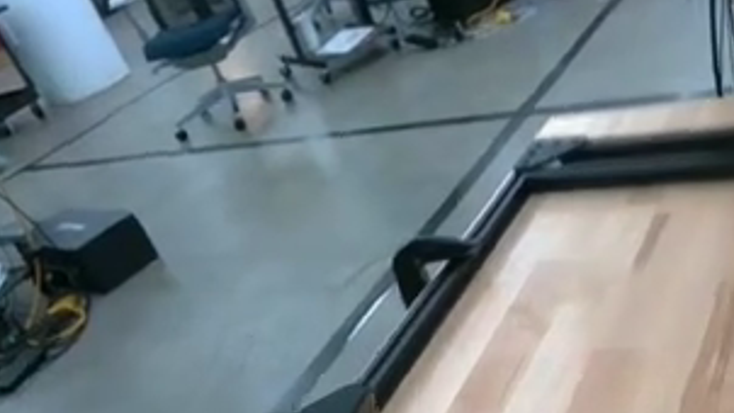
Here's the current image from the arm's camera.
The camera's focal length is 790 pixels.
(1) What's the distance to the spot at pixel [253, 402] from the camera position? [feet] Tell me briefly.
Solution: Roughly 8 ft from the viewpoint.
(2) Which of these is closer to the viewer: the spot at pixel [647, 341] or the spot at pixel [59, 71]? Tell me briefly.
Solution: The nearer one is the spot at pixel [647, 341].
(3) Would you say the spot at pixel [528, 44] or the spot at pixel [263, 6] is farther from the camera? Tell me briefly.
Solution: Probably the spot at pixel [263, 6].
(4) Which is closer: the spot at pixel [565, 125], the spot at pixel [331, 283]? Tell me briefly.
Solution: It looks like the spot at pixel [565, 125] is nearer.
